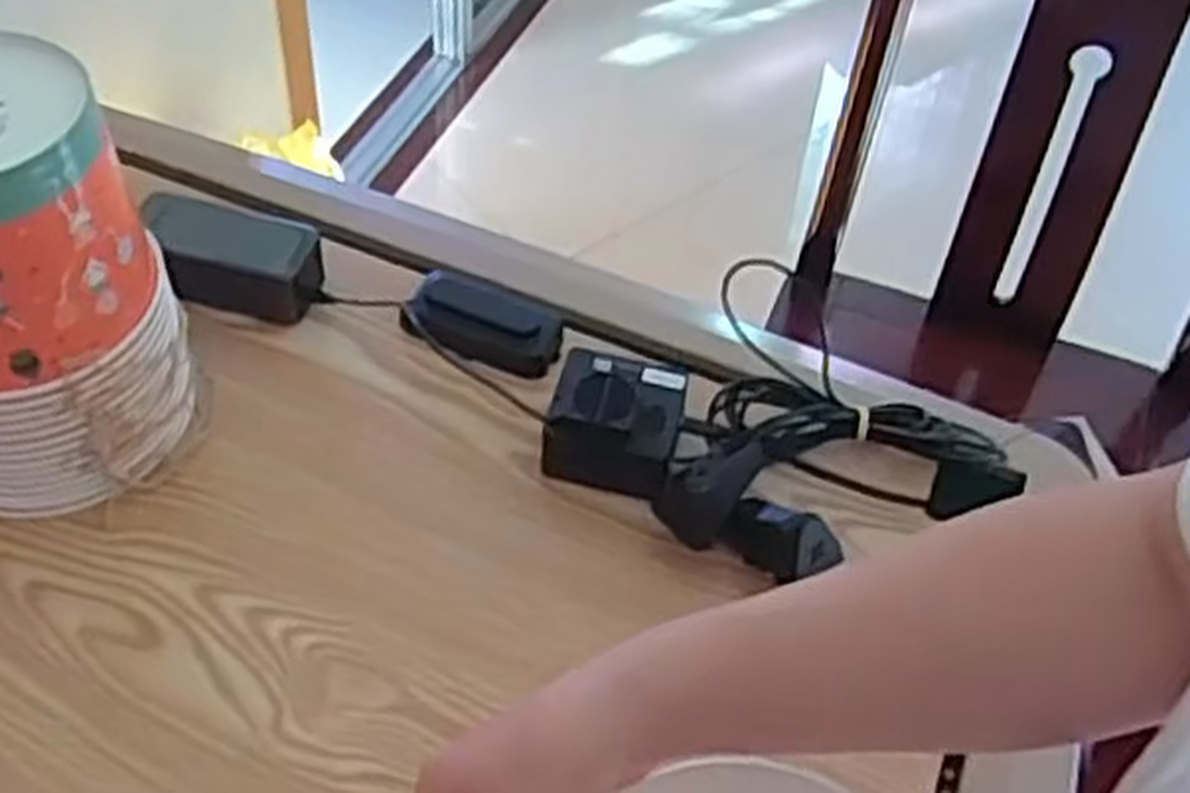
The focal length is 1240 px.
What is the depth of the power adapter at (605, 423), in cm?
75.5
